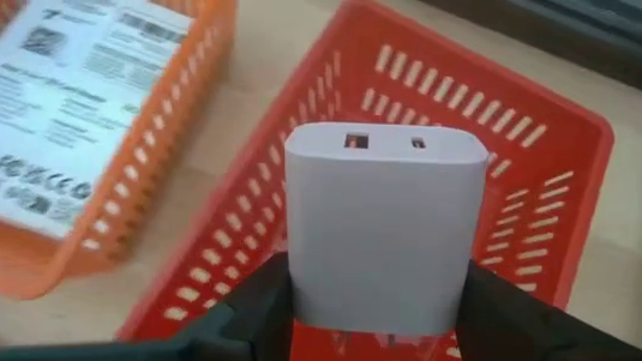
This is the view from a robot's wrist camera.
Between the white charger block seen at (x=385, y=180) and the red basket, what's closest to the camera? white charger block
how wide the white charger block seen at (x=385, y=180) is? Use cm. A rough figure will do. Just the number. 4
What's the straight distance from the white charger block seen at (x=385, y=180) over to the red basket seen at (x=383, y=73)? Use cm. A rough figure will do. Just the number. 10
